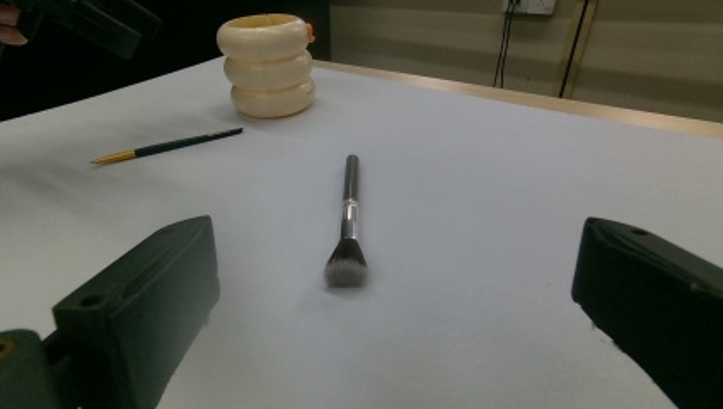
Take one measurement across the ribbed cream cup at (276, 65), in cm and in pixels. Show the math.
Physical size ~ 10.2 cm
Endpoints: (223, 71), (313, 61)
Size in pixels = sqrt((313 - 223)**2 + (71 - 61)**2) = 91 px
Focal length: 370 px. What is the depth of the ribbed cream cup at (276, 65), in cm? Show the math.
Depth = focal length * physical size / size in pixels = 370 * 10.2 / 91 = 41.5 cm
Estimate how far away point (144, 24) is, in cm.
36.5
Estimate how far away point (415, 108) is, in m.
0.440
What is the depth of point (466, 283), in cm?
21.8
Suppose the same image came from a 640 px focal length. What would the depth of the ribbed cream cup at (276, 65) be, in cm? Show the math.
Depth = focal length * physical size / size in pixels = 640 * 10.2 / 91 = 71.7 cm
